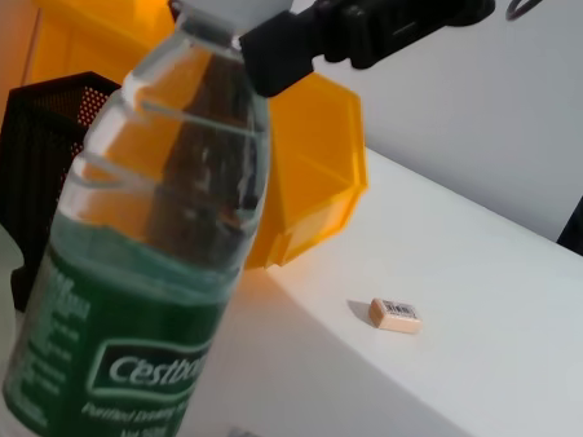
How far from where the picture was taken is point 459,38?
841mm

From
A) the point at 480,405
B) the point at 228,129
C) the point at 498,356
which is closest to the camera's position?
the point at 228,129

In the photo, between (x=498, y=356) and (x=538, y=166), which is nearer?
(x=498, y=356)

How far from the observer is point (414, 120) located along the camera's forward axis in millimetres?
886

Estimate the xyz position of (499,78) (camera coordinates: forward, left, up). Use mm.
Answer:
(837, -223, 151)

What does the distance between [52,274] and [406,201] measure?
22.92 inches

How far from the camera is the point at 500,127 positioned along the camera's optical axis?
852mm

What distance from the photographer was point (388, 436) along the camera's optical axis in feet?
1.390

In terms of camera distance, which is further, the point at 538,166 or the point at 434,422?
the point at 538,166

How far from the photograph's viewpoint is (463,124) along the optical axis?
86.7cm

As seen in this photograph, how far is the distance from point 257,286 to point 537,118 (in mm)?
453

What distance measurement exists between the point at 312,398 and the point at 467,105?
517 mm

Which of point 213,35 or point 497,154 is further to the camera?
point 497,154

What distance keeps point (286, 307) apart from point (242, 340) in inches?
2.34

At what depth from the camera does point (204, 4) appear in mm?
217

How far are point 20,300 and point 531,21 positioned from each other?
2.000 feet

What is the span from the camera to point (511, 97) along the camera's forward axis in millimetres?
839

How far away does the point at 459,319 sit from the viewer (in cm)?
58.0

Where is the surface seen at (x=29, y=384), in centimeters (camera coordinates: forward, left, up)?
(23.3, 7.5, -4.8)

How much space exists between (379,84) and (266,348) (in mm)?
502

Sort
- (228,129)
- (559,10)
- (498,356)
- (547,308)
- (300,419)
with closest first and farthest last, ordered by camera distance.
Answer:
(228,129), (300,419), (498,356), (547,308), (559,10)

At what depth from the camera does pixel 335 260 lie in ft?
1.954

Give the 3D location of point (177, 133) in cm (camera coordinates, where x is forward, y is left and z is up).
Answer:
(21.4, 3.1, 2.3)
